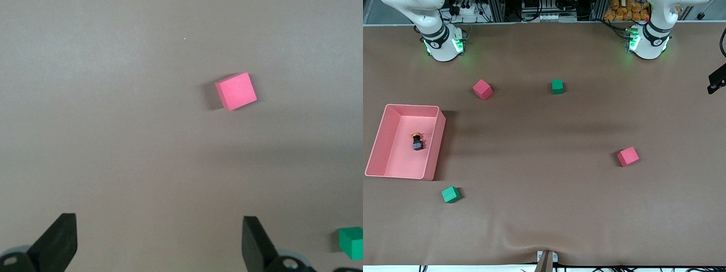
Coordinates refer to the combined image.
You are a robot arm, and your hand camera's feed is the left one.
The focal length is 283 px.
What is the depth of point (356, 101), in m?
0.622
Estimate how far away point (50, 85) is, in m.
0.611
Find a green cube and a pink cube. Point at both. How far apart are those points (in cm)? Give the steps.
Green cube: at (356, 243), depth ≈ 62.7 cm
Pink cube: at (237, 89), depth ≈ 55.7 cm
Offset in the image plane ≈ 43.9 cm
Depth offset = 62.7 − 55.7 = 7.0 cm
Straight-line distance = √(offset in the image plane² + depth offset²) = √(43.9² + 7.0²) = 44.5 cm
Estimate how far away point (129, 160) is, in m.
0.642
